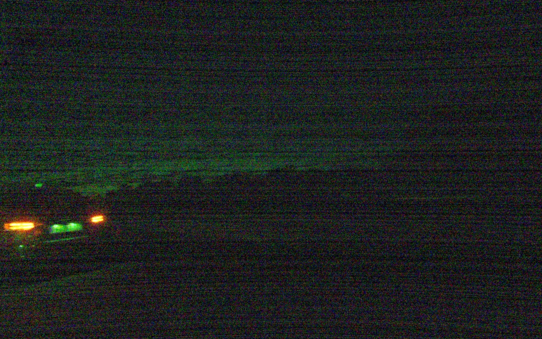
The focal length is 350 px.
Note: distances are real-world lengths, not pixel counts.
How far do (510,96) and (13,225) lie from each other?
49.2m

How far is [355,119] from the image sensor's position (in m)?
15.9

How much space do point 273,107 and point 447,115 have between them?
27.6 m

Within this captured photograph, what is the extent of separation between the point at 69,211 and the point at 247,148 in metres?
16.0

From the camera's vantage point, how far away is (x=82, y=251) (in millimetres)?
5371

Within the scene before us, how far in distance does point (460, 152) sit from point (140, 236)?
37.4 m

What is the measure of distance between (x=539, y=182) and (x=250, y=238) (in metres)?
34.7

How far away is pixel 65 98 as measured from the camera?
3335 centimetres

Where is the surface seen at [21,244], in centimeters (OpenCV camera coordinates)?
(-358, 104, 515)

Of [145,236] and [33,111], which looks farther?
[33,111]

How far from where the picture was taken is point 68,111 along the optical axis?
3587cm

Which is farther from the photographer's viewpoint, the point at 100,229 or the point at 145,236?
the point at 145,236

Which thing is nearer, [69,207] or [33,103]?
[69,207]

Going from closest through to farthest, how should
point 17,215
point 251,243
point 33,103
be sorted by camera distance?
point 17,215, point 251,243, point 33,103

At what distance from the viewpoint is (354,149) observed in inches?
598

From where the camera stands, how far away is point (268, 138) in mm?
23081

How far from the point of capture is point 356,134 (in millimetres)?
15582

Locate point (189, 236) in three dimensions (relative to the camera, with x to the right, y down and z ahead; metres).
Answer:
(-1.90, 1.53, 8.25)

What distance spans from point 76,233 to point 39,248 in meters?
0.49

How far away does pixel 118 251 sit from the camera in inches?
229

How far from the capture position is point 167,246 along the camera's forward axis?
27.8ft

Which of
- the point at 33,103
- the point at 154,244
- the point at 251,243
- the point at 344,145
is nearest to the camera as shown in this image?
the point at 251,243

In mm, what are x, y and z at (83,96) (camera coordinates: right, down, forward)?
(-17134, -6473, 32941)
